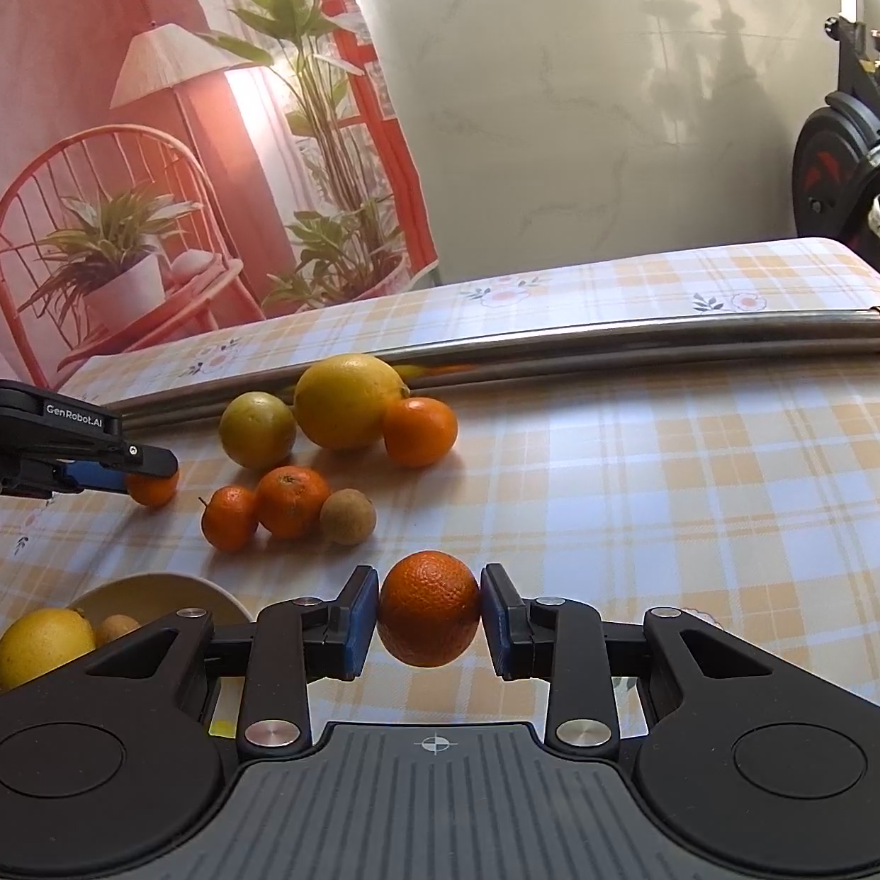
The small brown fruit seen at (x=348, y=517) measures 2.7 cm across.
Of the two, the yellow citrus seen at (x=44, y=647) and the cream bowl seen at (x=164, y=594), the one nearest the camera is the yellow citrus.
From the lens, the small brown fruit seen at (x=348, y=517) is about 24.1 cm away.
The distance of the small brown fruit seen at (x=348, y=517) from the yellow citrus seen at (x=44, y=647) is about 16.2 cm.
